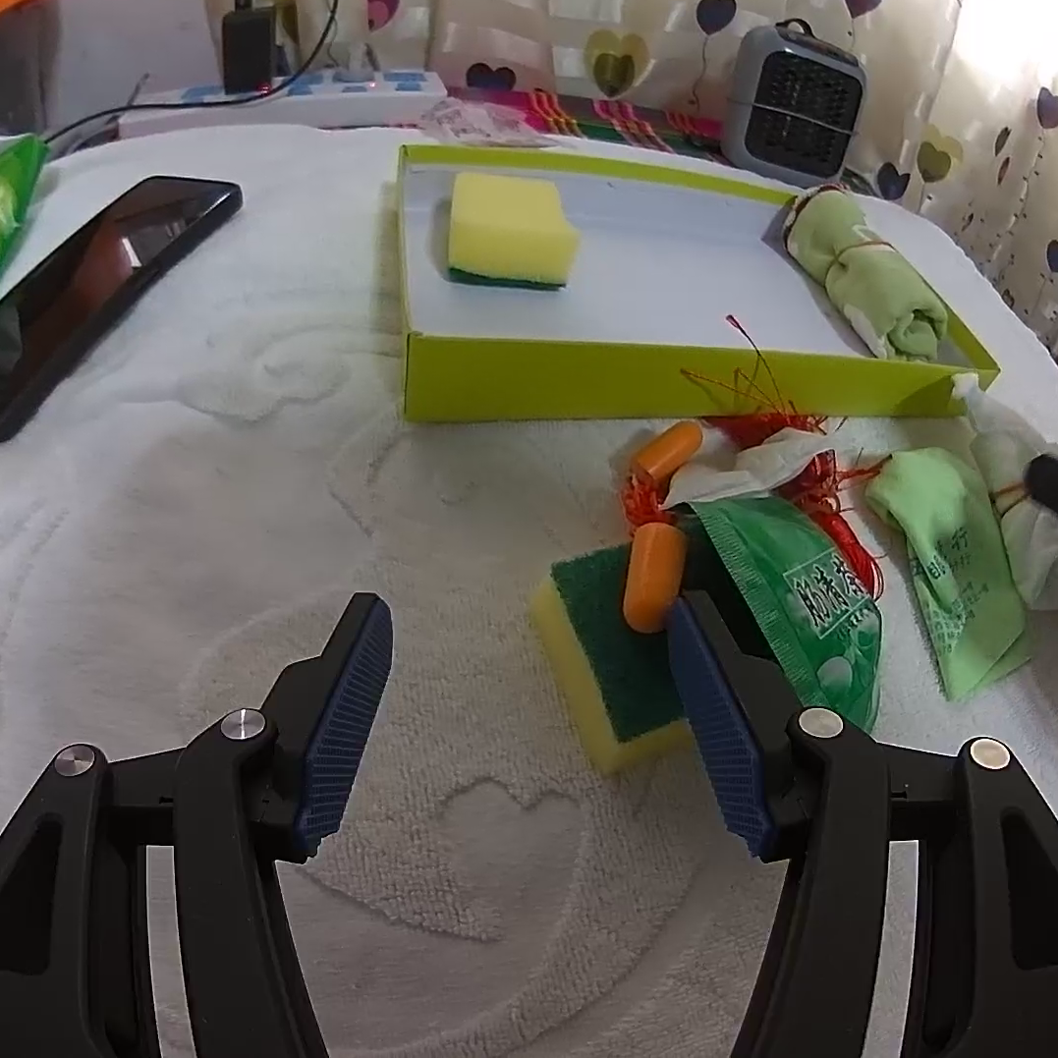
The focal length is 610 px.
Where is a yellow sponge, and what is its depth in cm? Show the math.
Position in the image: (510, 242)
Edge pixels: (447, 225), (578, 237)
Size in the image = sqrt((578 - 447)^2 + (237 - 225)^2) = 132 px
Actual size: about 5.0 cm
Depth = focal length * actual size / size in the image = 610 * 5.0 / 132 = 23.1 cm
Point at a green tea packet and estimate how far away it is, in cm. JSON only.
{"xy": [805, 597], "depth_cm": 13.0}
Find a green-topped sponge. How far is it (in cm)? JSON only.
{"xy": [608, 666], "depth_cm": 12.4}
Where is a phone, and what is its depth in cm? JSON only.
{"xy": [87, 301], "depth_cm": 19.0}
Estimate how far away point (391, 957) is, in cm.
9.3
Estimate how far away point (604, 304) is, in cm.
24.5
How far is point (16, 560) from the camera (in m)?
0.133
